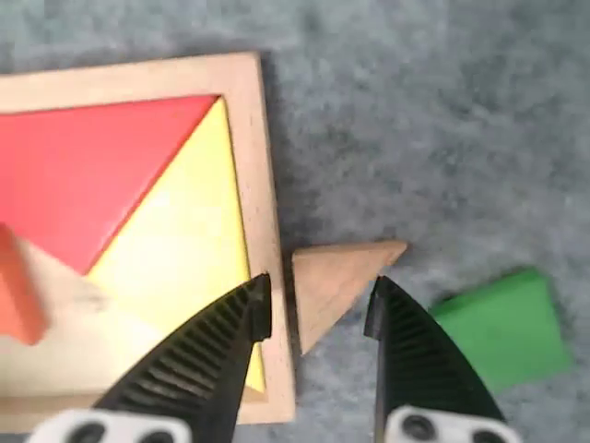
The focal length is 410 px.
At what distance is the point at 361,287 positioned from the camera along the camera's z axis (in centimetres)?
12.6

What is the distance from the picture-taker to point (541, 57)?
0.360ft

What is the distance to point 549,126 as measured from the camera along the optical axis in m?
0.12

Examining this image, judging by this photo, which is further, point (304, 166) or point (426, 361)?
point (304, 166)

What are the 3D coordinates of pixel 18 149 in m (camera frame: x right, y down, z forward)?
(-0.078, -0.020, 0.114)

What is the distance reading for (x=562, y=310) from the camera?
13.7cm

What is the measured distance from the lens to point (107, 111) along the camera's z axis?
0.358 feet

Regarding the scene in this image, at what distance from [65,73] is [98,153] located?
21 millimetres

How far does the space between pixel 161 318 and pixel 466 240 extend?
9.8 centimetres

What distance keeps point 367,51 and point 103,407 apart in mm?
101

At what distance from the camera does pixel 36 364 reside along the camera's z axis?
149mm

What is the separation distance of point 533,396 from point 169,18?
6.65 inches

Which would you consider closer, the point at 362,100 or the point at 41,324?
the point at 362,100

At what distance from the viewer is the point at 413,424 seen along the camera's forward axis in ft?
0.25

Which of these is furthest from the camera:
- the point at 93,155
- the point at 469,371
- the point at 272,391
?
the point at 272,391

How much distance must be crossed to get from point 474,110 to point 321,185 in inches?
1.86

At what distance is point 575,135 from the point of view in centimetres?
11.6

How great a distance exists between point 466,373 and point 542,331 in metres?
0.06

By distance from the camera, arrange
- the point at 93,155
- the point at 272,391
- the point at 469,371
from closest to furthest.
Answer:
1. the point at 469,371
2. the point at 93,155
3. the point at 272,391

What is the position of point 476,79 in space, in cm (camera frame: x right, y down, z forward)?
(4.6, -3.8, 11.2)

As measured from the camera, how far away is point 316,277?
125 millimetres

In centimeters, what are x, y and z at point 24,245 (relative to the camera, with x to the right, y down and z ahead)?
(-8.8, 0.8, 13.1)

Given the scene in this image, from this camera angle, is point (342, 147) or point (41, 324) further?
point (41, 324)
